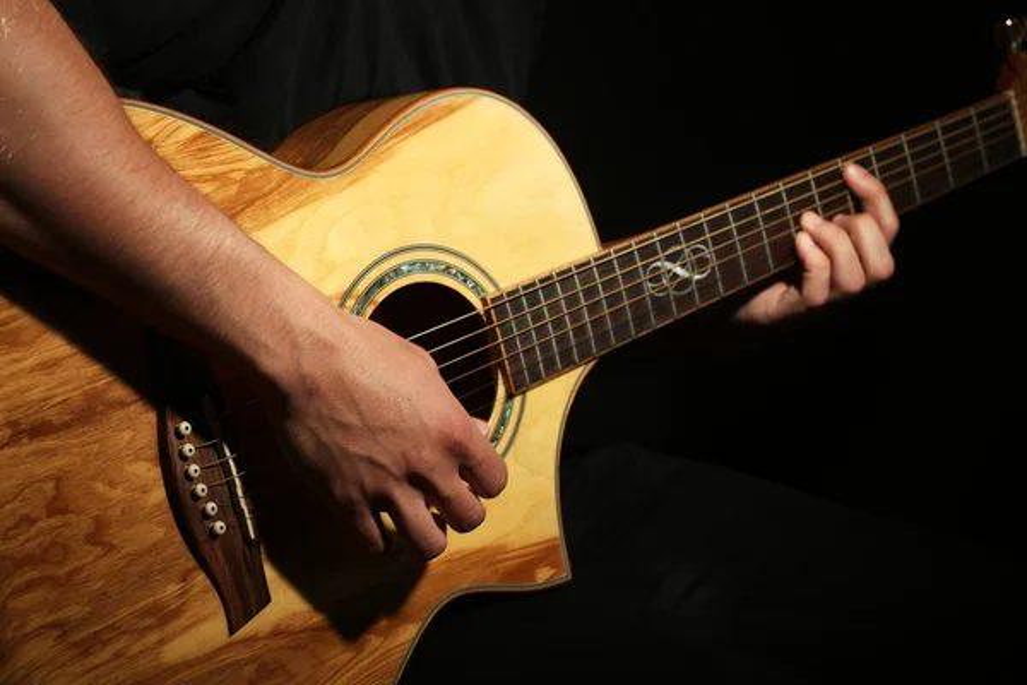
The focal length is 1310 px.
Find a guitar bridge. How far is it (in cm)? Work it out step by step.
Pixel: (209, 487)
Opposite edges: (165, 339), (243, 624)
Span in pixels = sqrt((243 - 165)^2 + (624 - 339)^2) = 295 px
Real span ≈ 16.3 cm
Distance = focal length * real span / span in pixels = 1310 * 16.3 / 295 = 72.4 cm
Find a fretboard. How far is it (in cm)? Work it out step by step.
Pixel: (730, 244)
Opposite edges: (498, 346), (1017, 115)
Span in pixels = sqrt((1017 - 498)^2 + (346 - 115)^2) = 568 px
Real span ≈ 38.1 cm
Distance = focal length * real span / span in pixels = 1310 * 38.1 / 568 = 87.9 cm
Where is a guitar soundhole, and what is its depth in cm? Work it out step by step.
Pixel: (445, 339)
Opposite edges: (403, 288), (493, 399)
Span in pixels = sqrt((493 - 403)^2 + (399 - 288)^2) = 143 px
Real span ≈ 9.3 cm
Distance = focal length * real span / span in pixels = 1310 * 9.3 / 143 = 85.2 cm
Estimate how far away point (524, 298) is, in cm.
81.5
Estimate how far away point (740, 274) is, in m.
0.90
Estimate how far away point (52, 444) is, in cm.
69.3
